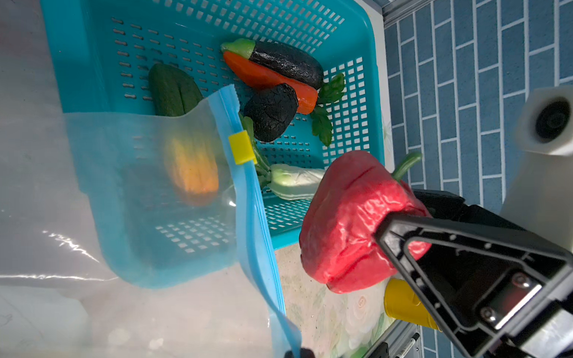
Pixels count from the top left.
Operator: I want to know how far the yellow cup at pixel <407, 309> is from the spot at <110, 12>.
1: 126.3 cm
2: 65.6 cm
Robot: 2
Operator: From where this photo was taken, how far away is the yellow cup at pixel <407, 309>?
1: 28.9 cm
2: 52.2 cm
3: 16.0 cm
4: 8.8 cm
Robot: 2
Operator: distance from camera to the spot at <281, 215>?
1: 17.9 cm
2: 28.0 cm
Robot: 2
Operator: What's the distance from my viewpoint to the spot at <110, 12>?
1: 15.8 cm
2: 26.0 cm
Robot: 2
Operator: Can you estimate how far the spot at <566, 120> is from the spot at <395, 137>?
1: 62.8 cm
2: 43.6 cm
3: 30.3 cm
4: 21.0 cm
Robot: 1
Operator: Camera-to-spot at <463, 48> range?
1: 59.5 cm
2: 115.2 cm
Robot: 1
Operator: How far apart are the spot at <243, 55> and the spot at <281, 215> in real space, point to point?
1: 8.7 cm
2: 18.1 cm
Robot: 2
Operator: What's the range from the camera to the spot at <551, 97>?
1: 1.8 cm
2: 12.8 cm
3: 6.7 cm
4: 3.5 cm
Robot: 2
